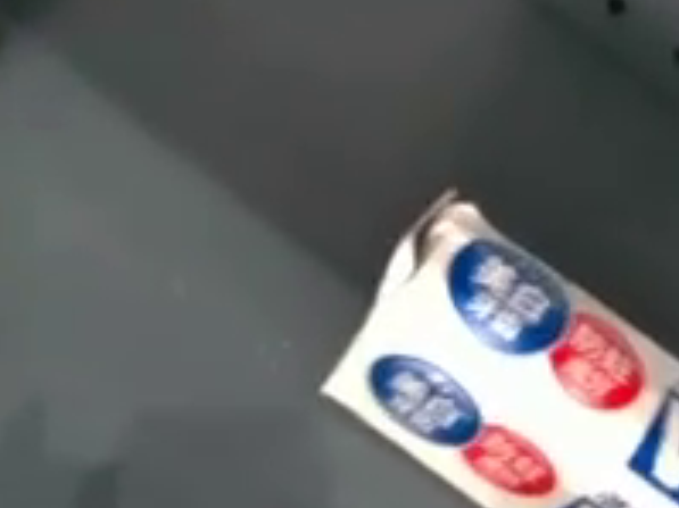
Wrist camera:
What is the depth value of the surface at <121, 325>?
about 255 mm

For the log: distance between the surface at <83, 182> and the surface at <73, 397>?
about 57 mm

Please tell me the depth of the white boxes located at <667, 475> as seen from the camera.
about 220 mm

